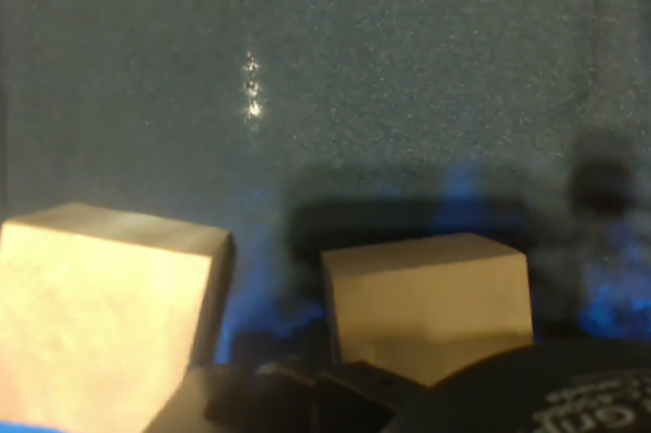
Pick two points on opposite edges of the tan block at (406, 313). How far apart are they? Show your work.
Physical size ≈ 6.0 cm
Endpoints: (335, 323), (528, 297)
Size in pixels = √((528 - 335)² + (323 - 297)²) = 195 px
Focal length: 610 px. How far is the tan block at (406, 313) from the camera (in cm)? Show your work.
Distance from the camera = focal length · physical size / size in pixels = 610 · 6.0 / 195 = 18.8 cm
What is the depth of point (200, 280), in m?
0.176
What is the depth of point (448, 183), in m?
0.243
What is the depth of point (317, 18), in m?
0.235
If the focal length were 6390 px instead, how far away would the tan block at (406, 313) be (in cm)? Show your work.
Distance from the camera = focal length · physical size / size in pixels = 6390 · 6.0 / 195 = 196.6 cm
